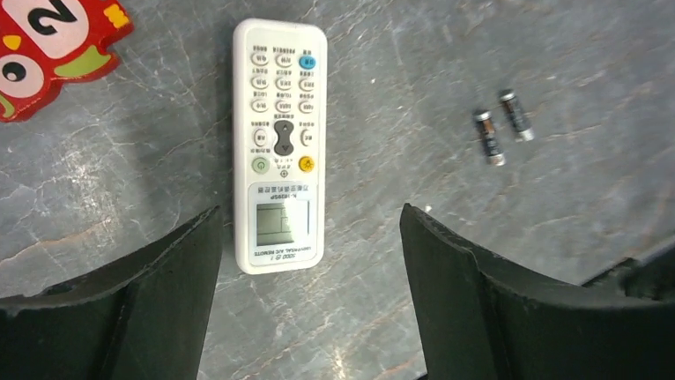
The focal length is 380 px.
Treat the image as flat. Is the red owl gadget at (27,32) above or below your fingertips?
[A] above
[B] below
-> [A] above
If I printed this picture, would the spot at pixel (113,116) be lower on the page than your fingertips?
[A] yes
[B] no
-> [B] no
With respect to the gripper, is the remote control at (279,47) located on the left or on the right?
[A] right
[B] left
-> [B] left
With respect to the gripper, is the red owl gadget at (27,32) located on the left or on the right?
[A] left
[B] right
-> [A] left
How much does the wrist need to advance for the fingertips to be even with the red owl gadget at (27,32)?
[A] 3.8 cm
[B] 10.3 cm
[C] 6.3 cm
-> [C] 6.3 cm
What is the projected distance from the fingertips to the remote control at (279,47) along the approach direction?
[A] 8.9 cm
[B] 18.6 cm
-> [A] 8.9 cm
